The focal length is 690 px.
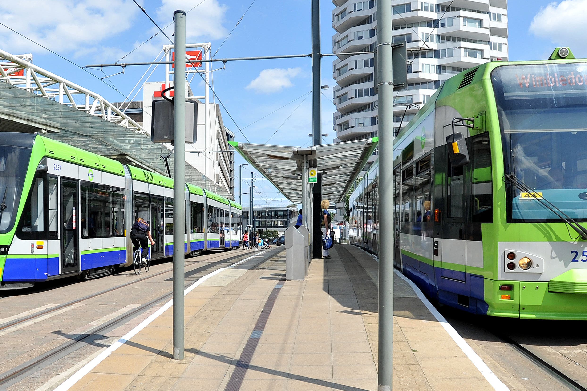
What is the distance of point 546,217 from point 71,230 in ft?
33.4

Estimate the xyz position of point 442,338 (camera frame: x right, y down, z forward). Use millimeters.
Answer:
(1665, 1616, 8060)

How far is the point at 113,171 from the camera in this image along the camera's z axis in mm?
18277

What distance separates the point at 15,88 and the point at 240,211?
1274 inches

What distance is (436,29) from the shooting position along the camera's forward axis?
7852 cm

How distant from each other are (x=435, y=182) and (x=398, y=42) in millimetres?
4530

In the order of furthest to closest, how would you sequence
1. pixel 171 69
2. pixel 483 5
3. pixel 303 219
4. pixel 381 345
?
pixel 483 5 > pixel 171 69 > pixel 303 219 > pixel 381 345

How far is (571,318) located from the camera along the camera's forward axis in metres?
8.30

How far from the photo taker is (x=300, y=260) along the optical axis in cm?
1437

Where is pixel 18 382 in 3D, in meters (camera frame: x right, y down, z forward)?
(-2.54, 1.73, 6.15)

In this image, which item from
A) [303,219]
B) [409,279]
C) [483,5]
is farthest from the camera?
[483,5]

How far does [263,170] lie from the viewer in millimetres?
21715

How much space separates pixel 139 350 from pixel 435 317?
3.90 meters

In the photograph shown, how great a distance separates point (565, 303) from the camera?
27.2 ft

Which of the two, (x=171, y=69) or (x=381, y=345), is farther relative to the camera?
(x=171, y=69)

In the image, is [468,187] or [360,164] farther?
[360,164]

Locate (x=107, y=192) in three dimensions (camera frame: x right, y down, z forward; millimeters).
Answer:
(-4829, -83, 17376)

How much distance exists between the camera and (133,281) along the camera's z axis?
15.5 m

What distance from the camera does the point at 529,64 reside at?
29.1ft

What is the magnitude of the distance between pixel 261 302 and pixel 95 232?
6.72 metres

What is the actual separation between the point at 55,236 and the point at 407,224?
7.17 m

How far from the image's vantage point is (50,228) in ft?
45.0
